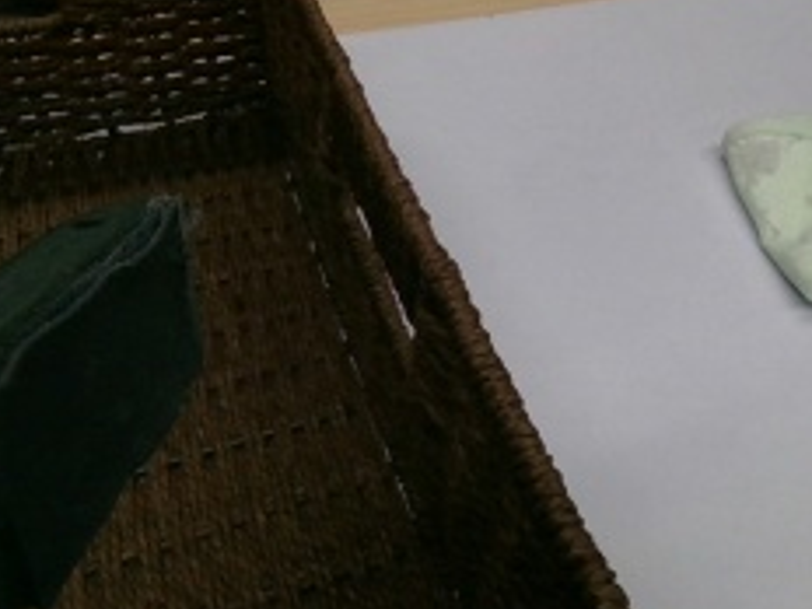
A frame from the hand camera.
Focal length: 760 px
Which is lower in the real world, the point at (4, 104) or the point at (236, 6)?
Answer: The point at (4, 104).
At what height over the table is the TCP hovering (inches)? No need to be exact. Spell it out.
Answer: Seven inches.
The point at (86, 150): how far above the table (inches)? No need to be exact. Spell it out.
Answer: Zero inches.
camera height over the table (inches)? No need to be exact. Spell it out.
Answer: Ten inches.
